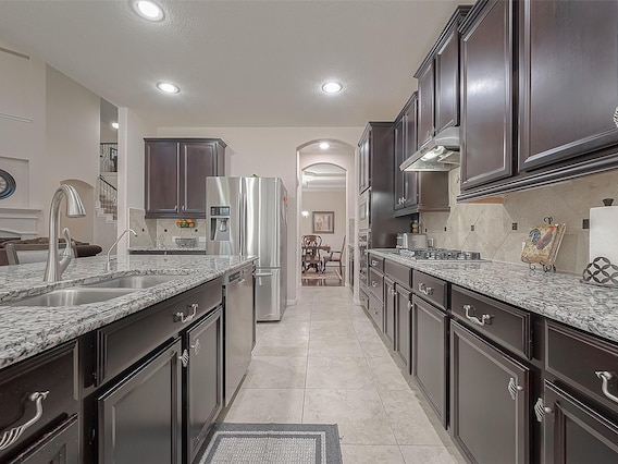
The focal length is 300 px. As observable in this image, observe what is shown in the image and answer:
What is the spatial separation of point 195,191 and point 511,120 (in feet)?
12.8

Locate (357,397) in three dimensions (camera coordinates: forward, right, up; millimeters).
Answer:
(2034, 328, -1115)

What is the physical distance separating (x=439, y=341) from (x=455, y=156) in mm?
1420

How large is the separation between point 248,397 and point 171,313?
127 centimetres

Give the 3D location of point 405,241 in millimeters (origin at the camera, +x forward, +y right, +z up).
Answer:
(3210, 1031, -98)

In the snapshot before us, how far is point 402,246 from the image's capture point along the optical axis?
3.31 metres

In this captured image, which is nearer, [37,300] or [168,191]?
[37,300]

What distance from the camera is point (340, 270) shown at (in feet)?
28.0

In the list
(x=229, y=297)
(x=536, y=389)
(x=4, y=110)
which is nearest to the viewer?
(x=536, y=389)

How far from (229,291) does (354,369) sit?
51.8 inches

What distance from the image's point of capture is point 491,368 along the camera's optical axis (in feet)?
3.65

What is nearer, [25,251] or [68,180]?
[25,251]

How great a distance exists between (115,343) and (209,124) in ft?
14.3

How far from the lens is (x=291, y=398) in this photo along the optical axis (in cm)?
203

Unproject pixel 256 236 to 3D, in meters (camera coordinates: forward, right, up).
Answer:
(3.87, -0.68, -0.06)

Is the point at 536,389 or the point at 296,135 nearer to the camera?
the point at 536,389

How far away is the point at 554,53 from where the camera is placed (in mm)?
1144

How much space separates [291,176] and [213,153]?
1.17 meters

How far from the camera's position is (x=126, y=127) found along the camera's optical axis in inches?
157

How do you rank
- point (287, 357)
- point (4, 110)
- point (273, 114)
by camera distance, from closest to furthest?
1. point (287, 357)
2. point (273, 114)
3. point (4, 110)

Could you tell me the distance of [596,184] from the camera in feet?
4.37

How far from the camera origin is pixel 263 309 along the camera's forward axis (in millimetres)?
3794

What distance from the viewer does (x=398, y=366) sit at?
8.22 ft
